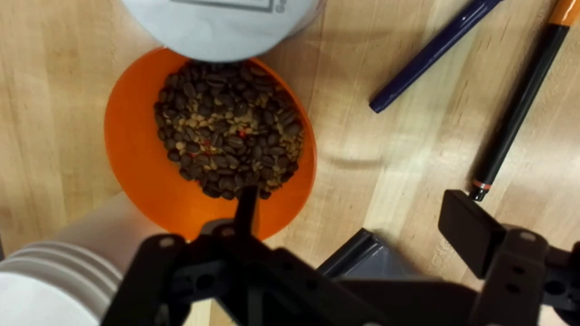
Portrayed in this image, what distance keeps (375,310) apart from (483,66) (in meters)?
0.170

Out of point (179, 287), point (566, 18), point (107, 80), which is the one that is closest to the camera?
point (179, 287)

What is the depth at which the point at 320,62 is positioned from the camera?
20.2 centimetres

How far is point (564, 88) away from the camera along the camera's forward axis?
0.608 feet

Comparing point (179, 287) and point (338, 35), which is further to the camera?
point (338, 35)

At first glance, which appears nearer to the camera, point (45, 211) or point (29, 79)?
point (29, 79)

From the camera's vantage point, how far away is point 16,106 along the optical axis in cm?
25.1

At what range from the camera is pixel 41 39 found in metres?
0.227

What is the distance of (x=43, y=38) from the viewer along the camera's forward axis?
0.227 m

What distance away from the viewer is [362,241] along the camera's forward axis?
240mm

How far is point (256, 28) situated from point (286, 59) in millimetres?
88

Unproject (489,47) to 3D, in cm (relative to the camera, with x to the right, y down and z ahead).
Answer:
(10.9, -6.4, 18.3)

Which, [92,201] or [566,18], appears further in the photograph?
[92,201]

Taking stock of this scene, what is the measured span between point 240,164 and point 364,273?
122 mm

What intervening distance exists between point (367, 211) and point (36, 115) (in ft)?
0.842

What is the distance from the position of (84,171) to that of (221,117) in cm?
13.7

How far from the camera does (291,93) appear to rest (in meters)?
0.164

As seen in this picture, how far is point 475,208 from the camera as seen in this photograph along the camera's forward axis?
0.136 metres

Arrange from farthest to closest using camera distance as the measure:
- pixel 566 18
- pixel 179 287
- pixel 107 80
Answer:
pixel 107 80 → pixel 566 18 → pixel 179 287

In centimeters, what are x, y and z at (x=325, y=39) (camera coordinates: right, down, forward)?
(2.0, -7.4, 19.7)

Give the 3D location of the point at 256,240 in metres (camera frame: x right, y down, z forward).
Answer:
(-0.011, 0.025, 0.110)

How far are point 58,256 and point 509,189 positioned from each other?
0.254m

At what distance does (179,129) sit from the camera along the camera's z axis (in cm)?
22.0
